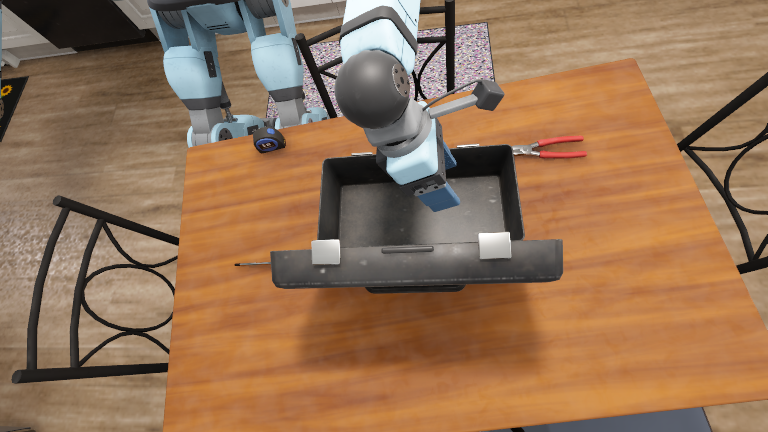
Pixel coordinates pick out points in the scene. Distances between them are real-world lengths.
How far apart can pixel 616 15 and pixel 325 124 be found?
1778 millimetres

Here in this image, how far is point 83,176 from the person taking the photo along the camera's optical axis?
2032mm

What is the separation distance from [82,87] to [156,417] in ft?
6.68

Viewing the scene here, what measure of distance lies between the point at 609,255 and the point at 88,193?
7.910ft

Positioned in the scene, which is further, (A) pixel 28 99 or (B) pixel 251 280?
(A) pixel 28 99

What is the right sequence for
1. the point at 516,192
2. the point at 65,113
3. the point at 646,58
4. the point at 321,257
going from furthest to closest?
the point at 65,113
the point at 646,58
the point at 516,192
the point at 321,257

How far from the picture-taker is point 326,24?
2.15 meters

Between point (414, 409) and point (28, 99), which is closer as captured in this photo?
point (414, 409)

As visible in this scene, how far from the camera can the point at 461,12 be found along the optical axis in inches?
79.78

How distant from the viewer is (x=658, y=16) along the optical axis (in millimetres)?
1822

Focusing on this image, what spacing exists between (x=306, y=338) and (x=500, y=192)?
539 millimetres

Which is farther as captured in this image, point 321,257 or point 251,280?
point 251,280

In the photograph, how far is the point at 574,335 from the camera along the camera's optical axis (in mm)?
715

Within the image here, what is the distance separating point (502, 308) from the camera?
753 millimetres

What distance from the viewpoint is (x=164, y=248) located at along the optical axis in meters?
1.79

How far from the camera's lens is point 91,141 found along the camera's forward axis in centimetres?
211.4

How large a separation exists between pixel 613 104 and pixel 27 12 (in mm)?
2915

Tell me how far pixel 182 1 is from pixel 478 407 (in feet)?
4.29

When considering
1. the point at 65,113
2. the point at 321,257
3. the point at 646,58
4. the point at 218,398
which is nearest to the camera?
the point at 321,257

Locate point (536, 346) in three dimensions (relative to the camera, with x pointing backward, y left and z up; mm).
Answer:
(-719, -299, -256)

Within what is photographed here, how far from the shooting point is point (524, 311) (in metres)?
0.74

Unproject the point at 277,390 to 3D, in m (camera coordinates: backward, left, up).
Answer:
(-0.764, 0.222, -0.364)

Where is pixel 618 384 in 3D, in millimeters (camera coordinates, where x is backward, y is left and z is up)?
(-676, -432, -311)
